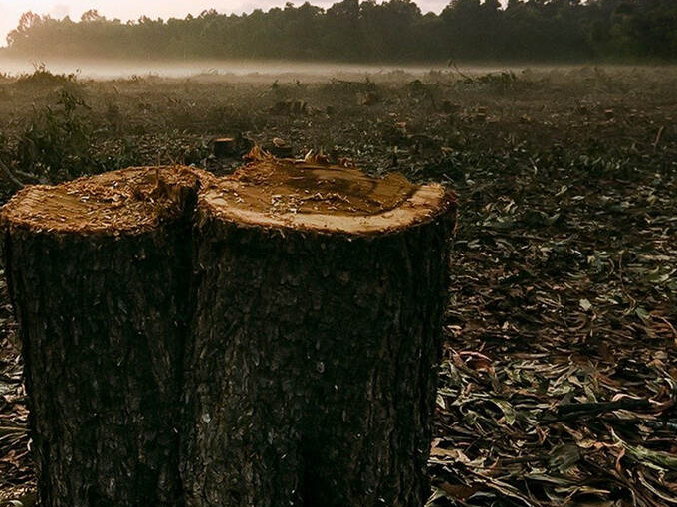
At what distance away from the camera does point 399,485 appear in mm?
1944

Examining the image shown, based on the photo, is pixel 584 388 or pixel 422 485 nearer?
pixel 422 485

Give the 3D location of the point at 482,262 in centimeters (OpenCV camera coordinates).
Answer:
(105, 3, 540)

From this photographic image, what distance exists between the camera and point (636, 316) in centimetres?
450

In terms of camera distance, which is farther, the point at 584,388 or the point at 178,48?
the point at 178,48

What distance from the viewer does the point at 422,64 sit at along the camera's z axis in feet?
187

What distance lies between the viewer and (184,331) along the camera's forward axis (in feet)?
6.00

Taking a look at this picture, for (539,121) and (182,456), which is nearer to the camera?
(182,456)

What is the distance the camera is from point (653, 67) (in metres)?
38.7

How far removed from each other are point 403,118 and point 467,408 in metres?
11.2

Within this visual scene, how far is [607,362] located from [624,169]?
218 inches

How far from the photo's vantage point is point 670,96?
18700 mm

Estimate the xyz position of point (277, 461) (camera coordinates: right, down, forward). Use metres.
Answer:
(-0.18, 0.54, 1.83)

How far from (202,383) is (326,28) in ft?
205

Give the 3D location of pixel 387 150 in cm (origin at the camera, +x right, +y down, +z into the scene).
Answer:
(68, -161, 1014)

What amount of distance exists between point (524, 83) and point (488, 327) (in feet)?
65.7

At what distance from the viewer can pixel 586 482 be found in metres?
2.79

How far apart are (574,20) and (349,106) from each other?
48463mm

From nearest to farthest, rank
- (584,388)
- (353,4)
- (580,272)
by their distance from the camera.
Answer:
(584,388) < (580,272) < (353,4)

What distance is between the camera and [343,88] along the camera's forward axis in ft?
70.6

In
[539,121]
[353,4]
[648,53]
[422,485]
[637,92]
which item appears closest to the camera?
[422,485]

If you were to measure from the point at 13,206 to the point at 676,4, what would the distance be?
50799mm

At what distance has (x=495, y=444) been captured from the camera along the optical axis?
3001 mm
